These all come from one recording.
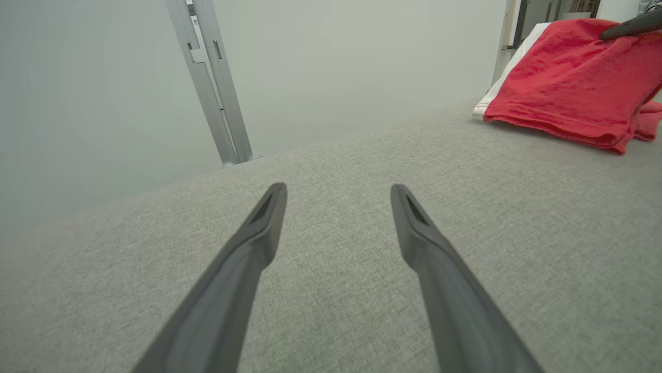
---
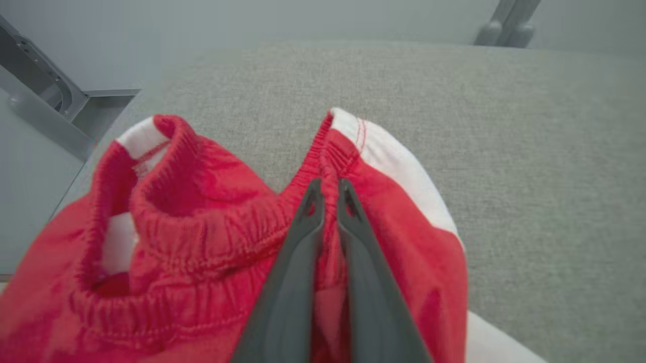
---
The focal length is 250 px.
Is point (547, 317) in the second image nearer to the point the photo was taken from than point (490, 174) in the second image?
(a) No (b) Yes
b
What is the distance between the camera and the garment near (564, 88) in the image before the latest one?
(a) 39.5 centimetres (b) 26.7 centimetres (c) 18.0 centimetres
b
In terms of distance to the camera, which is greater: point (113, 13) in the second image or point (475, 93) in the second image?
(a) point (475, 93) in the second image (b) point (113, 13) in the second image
b
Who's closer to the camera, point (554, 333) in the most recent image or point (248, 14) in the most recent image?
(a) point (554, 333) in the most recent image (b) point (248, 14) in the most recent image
a
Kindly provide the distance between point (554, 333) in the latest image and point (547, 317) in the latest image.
0.7 centimetres
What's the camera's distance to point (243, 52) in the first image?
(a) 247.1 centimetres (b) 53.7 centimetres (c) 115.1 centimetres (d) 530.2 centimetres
b
